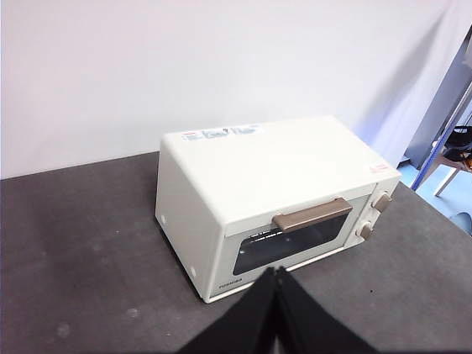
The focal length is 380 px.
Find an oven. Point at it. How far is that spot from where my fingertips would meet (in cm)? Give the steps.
Where the fingertips would meet: at (278, 294), depth ≈ 12.3 cm
Oven: at (270, 168), depth ≈ 57.3 cm
Ahead = object depth - fingertip depth = 57.3 - 12.3 = 45.0 cm
Right of the fingertips ≈ -0.8 cm
Down from the fingertips ≈ -8.1 cm
Straight-line distance = √(ahead² + right² + down²) = √(45.0² + (-0.8)² + (-8.1)²) = 45.7 cm
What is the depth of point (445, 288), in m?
0.76
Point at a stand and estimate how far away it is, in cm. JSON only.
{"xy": [464, 99], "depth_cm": 119.7}
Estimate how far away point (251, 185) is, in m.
0.53
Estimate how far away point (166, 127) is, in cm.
85.6
